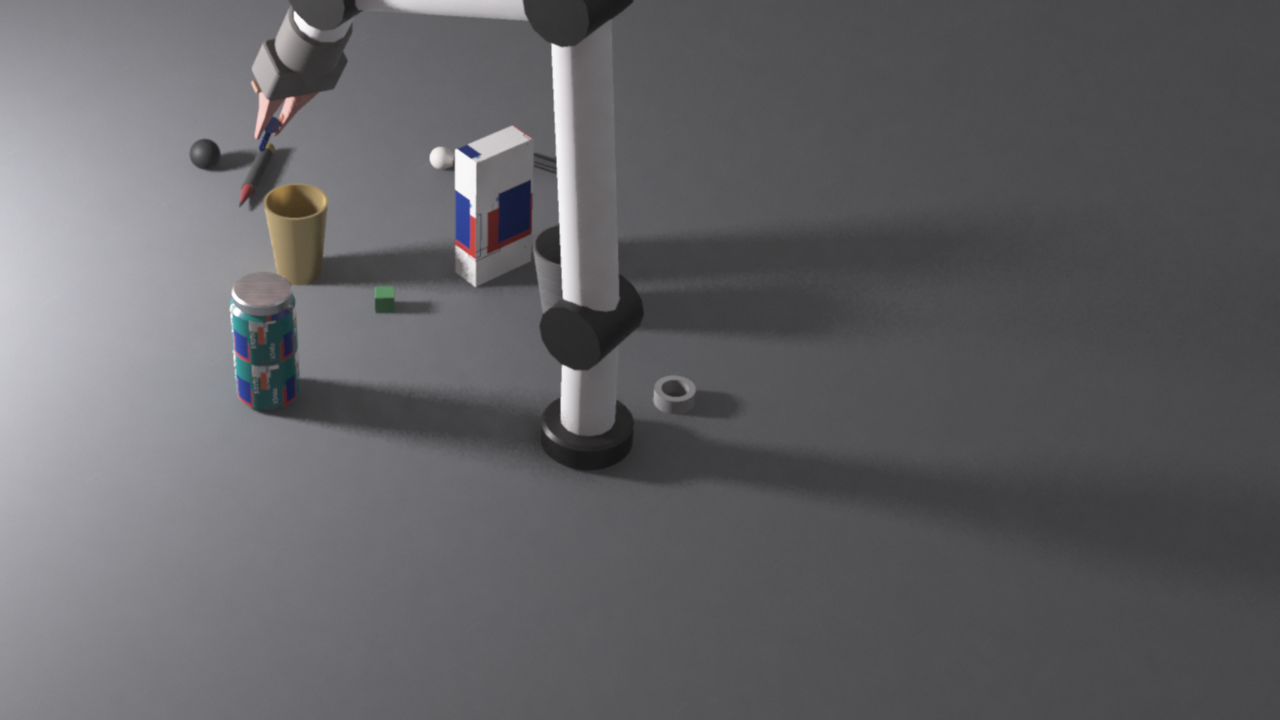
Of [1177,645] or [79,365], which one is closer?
[1177,645]

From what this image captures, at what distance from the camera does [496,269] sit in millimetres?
2952

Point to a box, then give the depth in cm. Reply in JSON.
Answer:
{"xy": [494, 205], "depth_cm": 289.1}

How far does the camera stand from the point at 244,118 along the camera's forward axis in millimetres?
3218

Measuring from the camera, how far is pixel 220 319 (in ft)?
9.41

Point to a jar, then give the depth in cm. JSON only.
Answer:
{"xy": [265, 341], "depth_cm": 266.8}

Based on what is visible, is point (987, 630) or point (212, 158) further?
point (212, 158)

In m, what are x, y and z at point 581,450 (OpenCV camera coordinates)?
(-0.065, 0.100, 2.659)

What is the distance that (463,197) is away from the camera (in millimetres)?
2881

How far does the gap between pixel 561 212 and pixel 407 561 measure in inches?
15.94

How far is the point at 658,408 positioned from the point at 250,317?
47.8cm

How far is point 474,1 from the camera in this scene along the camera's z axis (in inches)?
95.01

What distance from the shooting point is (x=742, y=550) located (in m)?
2.59

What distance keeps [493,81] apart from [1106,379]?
97.8cm

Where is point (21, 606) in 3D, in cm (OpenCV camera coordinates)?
(-63.6, 25.4, 247.1)

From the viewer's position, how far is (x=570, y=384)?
2639mm

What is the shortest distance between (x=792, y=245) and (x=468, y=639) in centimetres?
81.3

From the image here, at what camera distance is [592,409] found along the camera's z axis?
265.1 cm

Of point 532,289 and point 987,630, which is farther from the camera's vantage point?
point 532,289
